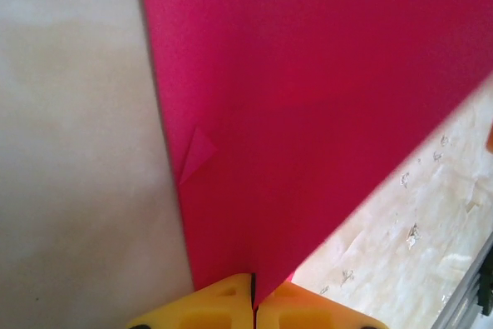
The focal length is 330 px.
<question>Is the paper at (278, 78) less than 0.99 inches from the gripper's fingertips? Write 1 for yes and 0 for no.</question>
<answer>0</answer>
